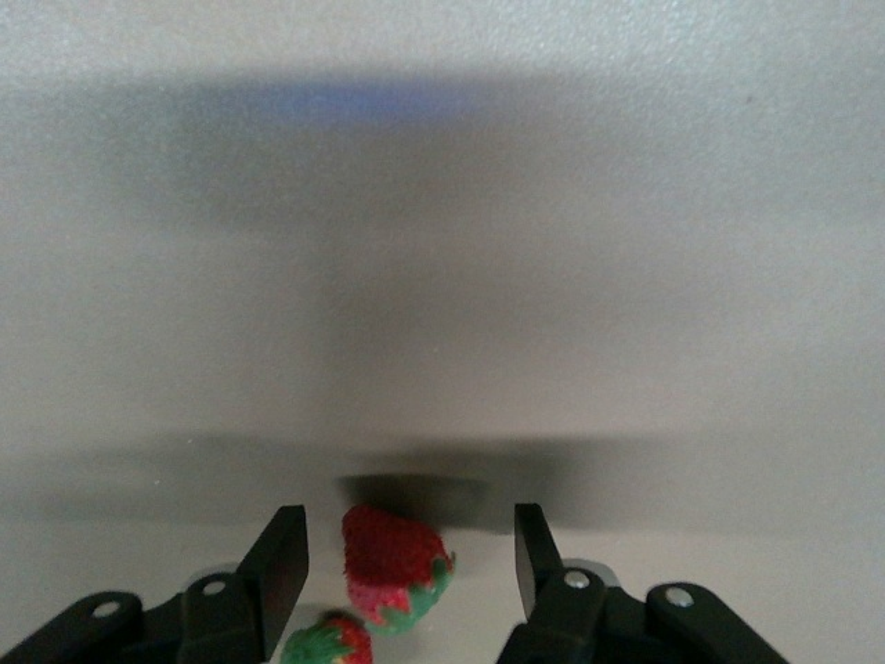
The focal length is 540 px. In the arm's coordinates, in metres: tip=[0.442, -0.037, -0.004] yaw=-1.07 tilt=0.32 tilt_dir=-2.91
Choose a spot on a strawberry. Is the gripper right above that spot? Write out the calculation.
Strawberry: at (397, 563)
Spot straight below the gripper: (410, 529)
Offset right in the image ≈ -0.001 m
Offset up in the image ≈ 0.002 m
Image right, in the arm's axes = (cos(yaw), sin(yaw)) = (cos(-1.07), sin(-1.07)) = (0.480, -0.877)
Image up, in the arm's axes = (-sin(yaw), cos(yaw)) = (0.877, 0.480)
Move = offset right · image right + offset up · image up = -0.001 · (0.480, -0.877) + 0.002 · (0.877, 0.480) = (0.001, 0.002) m
Goal = tip + move = (0.442, -0.037) + (0.001, 0.002) = (0.443, -0.035) m
Distance to move = √(0.001² + 0.002²) = 0.002 m
Lined up (within 0.02 m)? 0.002 < 0.02, so yes
